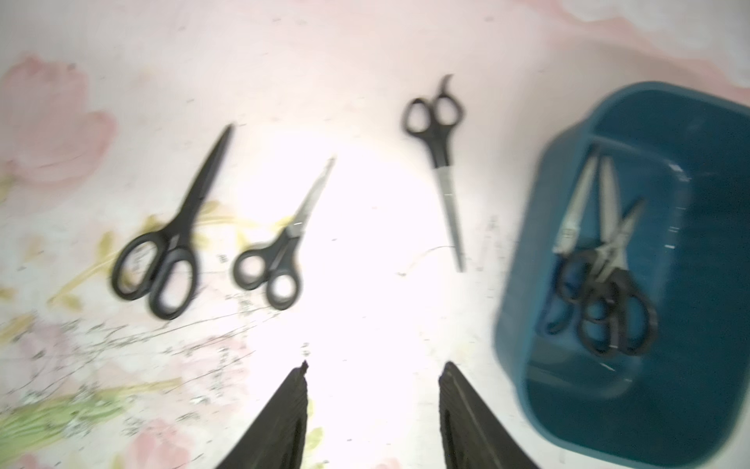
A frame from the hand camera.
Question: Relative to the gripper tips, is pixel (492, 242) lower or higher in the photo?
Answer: higher

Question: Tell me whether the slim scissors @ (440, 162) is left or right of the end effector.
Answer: right

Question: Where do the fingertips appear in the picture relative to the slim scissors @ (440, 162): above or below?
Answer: below

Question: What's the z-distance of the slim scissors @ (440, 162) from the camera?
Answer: 0.239 metres

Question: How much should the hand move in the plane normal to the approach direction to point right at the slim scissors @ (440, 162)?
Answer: right 0.060 metres, up 0.032 metres

